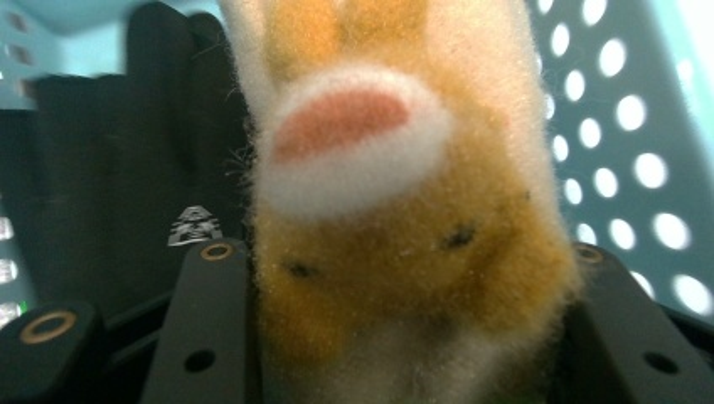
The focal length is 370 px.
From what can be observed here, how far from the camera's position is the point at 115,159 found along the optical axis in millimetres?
127

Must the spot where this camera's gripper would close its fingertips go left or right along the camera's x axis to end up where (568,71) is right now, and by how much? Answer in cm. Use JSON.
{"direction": "right", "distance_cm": 5.9}

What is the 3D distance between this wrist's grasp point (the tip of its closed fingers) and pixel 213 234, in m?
0.06

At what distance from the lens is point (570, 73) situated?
109 millimetres

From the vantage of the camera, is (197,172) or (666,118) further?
(197,172)

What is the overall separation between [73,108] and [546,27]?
6.46 inches

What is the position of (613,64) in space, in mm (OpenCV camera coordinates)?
(66, -35, 93)

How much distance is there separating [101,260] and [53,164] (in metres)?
0.04

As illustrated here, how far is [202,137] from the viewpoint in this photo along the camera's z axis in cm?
13.1

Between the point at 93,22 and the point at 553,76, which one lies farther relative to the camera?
the point at 93,22

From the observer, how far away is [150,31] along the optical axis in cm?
14.1

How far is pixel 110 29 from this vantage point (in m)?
0.17

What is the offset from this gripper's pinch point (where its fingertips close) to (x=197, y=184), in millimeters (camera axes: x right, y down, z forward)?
(-60, -2, 20)

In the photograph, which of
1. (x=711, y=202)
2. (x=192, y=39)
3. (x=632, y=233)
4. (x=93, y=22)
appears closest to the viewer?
(x=711, y=202)

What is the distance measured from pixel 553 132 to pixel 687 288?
0.188 feet

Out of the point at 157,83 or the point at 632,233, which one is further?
the point at 157,83

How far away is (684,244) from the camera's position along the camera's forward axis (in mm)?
85

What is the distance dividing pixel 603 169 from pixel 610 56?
3.0 centimetres

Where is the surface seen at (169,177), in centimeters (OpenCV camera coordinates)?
(-6.5, -0.9, 12.6)

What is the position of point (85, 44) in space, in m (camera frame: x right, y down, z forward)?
(-0.129, -0.075, 0.172)

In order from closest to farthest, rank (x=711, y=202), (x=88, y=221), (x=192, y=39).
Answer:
1. (x=711, y=202)
2. (x=88, y=221)
3. (x=192, y=39)

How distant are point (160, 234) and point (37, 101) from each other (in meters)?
0.07

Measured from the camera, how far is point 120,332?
6.7 cm

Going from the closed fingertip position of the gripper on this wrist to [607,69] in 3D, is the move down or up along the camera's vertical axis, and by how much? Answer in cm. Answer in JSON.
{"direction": "up", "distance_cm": 3.0}

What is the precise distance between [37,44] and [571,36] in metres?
0.21

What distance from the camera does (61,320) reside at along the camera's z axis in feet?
0.20

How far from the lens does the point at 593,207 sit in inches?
4.35
